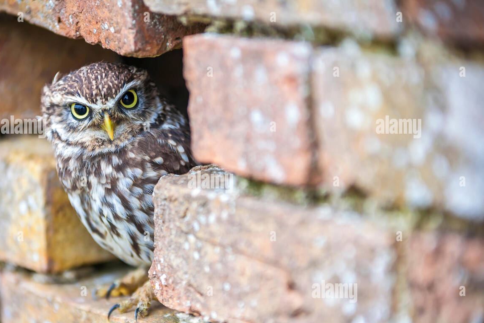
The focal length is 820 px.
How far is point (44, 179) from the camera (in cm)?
68.3
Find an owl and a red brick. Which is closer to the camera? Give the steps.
Owl: pixel (115, 160), depth ≈ 65.9 cm
Red brick: pixel (272, 271), depth ≈ 50.1 cm
Depths: 50.1 < 65.9
Closer: red brick
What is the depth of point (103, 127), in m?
0.663
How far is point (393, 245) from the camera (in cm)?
46.0
